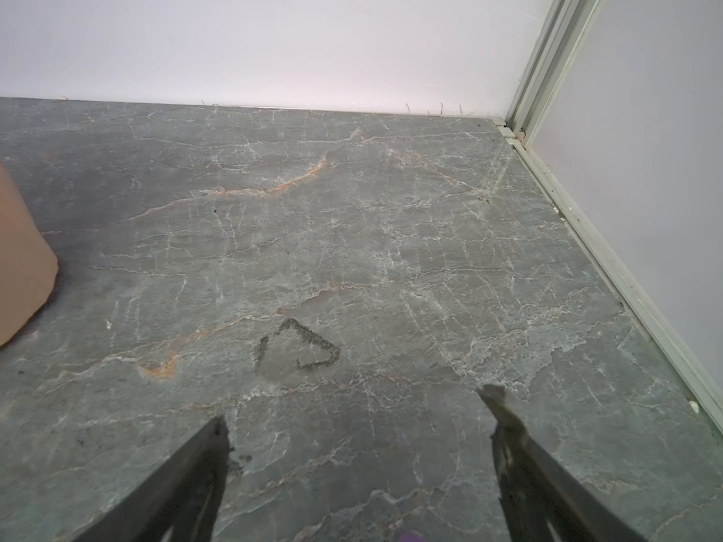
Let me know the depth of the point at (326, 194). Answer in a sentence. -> Looking through the camera, the point at (326, 194) is about 271mm away.
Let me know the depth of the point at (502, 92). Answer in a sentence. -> Looking through the camera, the point at (502, 92) is about 408mm away.
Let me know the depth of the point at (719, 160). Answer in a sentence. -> Looking through the camera, the point at (719, 160) is about 205mm away.
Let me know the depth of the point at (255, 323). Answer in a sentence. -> Looking through the camera, the point at (255, 323) is about 192mm away.
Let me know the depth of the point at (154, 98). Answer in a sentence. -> Looking through the camera, the point at (154, 98) is about 360mm away.
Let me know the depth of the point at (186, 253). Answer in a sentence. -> Looking through the camera, the point at (186, 253) is about 221mm away.
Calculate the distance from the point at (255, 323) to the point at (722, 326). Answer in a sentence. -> The point at (255, 323) and the point at (722, 326) are 289mm apart.
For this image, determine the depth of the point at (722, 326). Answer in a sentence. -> From where the picture was taken, the point at (722, 326) is about 189mm away.
